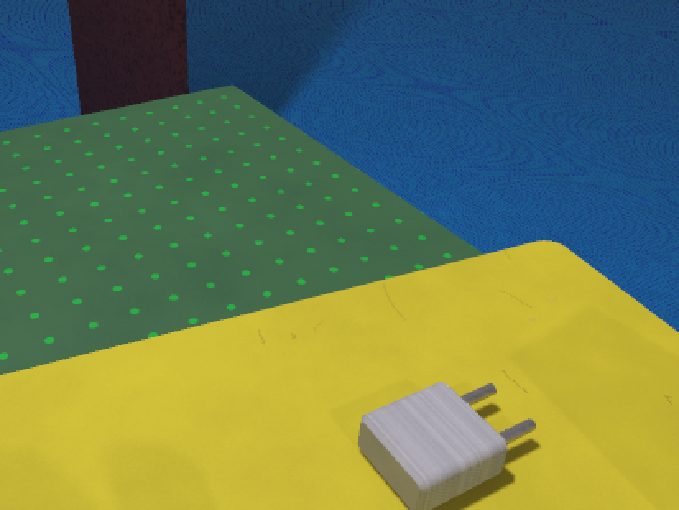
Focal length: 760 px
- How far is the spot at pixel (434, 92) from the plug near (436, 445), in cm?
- roughly 221.3 cm
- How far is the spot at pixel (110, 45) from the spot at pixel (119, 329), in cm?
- roughly 145.9 cm
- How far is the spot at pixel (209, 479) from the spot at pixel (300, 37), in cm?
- roughly 262.5 cm
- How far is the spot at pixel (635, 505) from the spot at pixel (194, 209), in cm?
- roughly 23.2 cm
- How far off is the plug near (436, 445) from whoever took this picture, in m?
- roughly 0.240 m
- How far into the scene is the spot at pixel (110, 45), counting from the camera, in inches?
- roughly 63.4 in
